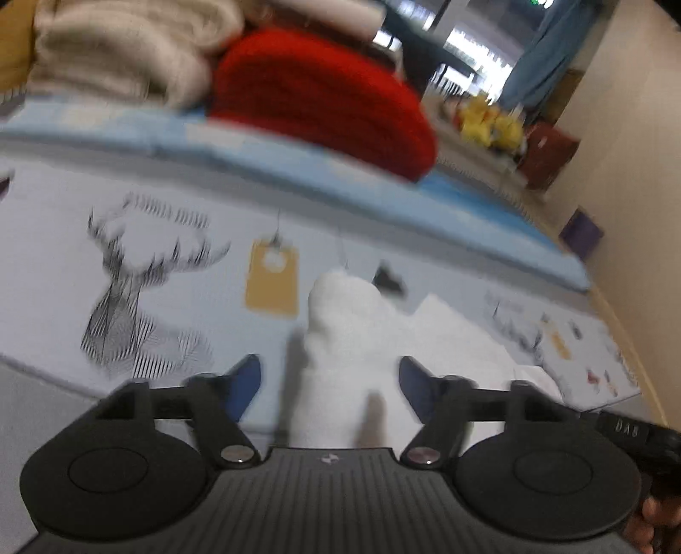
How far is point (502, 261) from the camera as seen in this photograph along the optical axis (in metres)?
0.719

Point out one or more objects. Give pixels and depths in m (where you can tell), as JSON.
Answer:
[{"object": "cream knit", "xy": [124, 47]}, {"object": "red knit", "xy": [324, 94], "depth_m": 0.581}, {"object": "yellow tag", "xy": [273, 279], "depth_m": 0.355}, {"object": "pale printed mat", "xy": [179, 273], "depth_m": 0.302}]

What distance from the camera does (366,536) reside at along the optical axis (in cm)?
3.9

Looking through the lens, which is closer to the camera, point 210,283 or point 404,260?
point 210,283

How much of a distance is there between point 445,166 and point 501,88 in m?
1.078

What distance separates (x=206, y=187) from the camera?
429mm

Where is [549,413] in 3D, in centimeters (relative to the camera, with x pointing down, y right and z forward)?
(3.7, 6.3, 7.1)

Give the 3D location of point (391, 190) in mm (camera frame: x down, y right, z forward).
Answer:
(-208, 128, 662)

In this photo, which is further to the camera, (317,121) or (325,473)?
(317,121)

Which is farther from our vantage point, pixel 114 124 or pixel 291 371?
pixel 114 124

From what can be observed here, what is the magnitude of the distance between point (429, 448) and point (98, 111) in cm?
71.8

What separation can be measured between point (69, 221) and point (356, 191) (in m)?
0.491

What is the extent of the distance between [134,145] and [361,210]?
43.2 centimetres

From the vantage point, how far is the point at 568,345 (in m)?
0.578

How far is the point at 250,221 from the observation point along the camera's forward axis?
414 millimetres

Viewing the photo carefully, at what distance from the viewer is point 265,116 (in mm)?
617

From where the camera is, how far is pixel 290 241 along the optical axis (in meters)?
0.420

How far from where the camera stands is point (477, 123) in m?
1.217
